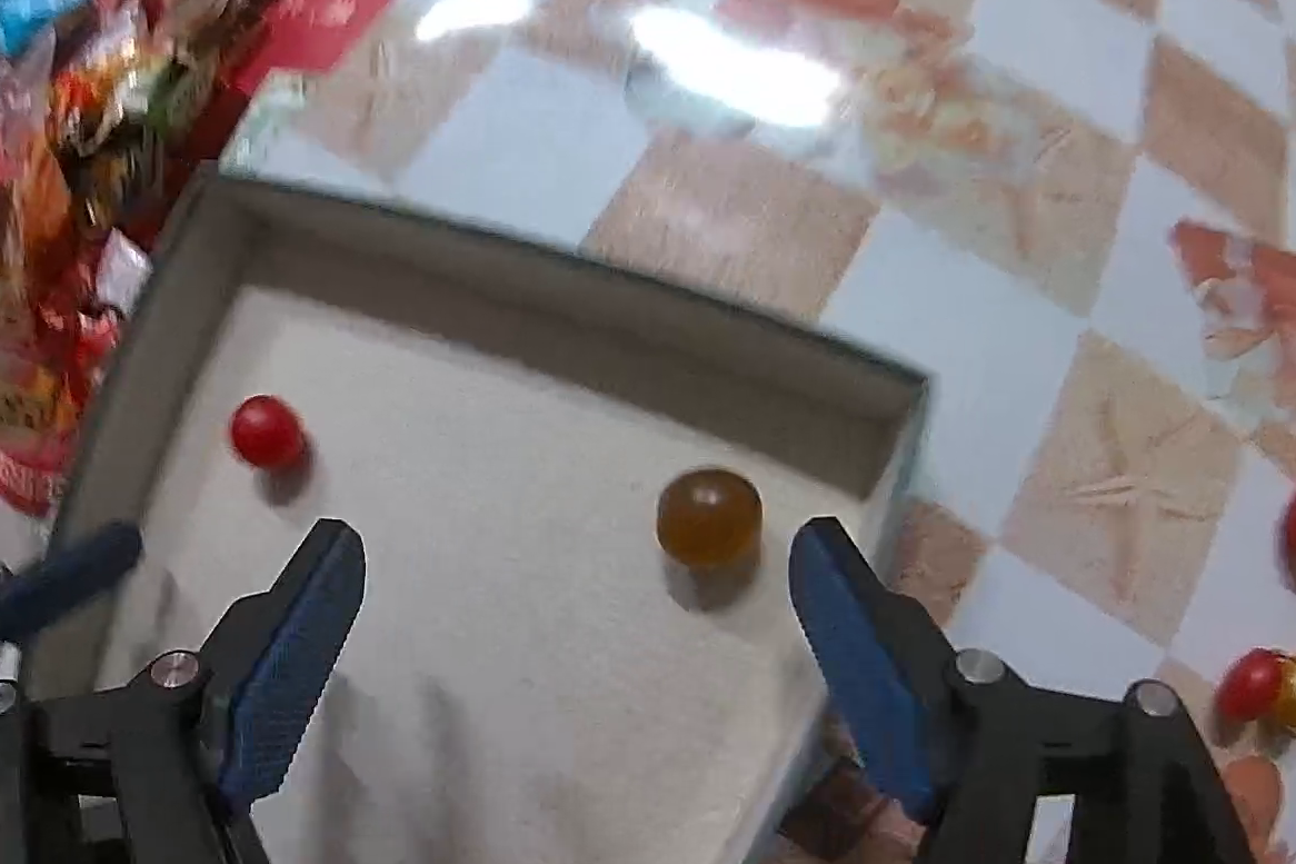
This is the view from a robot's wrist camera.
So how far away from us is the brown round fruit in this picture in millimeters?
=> 136
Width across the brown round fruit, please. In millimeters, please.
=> 23
